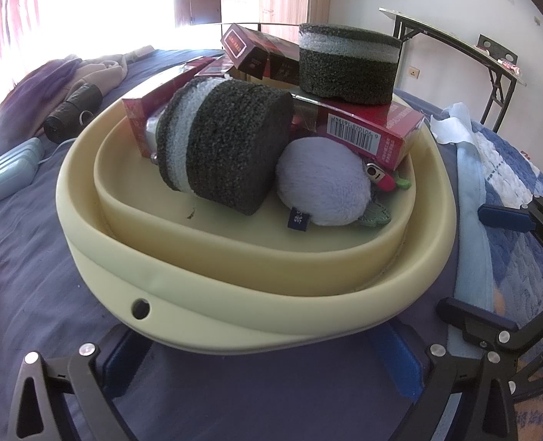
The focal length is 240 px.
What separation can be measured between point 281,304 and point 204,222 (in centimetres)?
7.2

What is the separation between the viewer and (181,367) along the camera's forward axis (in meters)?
0.09

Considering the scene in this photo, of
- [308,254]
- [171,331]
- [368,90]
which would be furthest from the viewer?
[368,90]

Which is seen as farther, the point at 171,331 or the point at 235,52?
the point at 235,52

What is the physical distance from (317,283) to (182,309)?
54 mm

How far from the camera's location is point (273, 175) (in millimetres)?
132

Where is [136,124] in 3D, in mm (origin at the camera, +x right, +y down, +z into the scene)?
(-93, -68, 136)

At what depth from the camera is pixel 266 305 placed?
7.2 centimetres

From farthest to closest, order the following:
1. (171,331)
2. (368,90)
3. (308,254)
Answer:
1. (368,90)
2. (308,254)
3. (171,331)

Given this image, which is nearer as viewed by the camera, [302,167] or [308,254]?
[308,254]

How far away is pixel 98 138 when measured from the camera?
125 mm

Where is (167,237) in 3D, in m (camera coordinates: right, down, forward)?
(-0.045, 0.007, 0.094)

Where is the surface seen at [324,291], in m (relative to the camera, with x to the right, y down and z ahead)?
(0.023, 0.030, 0.096)

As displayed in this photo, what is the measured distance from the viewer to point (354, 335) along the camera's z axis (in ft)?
0.34

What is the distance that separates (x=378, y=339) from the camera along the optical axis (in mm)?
93

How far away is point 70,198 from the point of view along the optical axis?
3.32 inches

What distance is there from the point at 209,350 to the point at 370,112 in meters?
0.15

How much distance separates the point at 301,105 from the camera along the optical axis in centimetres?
13.8

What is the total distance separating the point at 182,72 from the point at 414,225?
0.19m

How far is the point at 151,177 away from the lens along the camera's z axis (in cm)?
14.1

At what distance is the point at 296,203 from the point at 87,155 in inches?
5.35

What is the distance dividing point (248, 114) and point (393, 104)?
0.363ft

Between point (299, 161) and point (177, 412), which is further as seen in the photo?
point (299, 161)
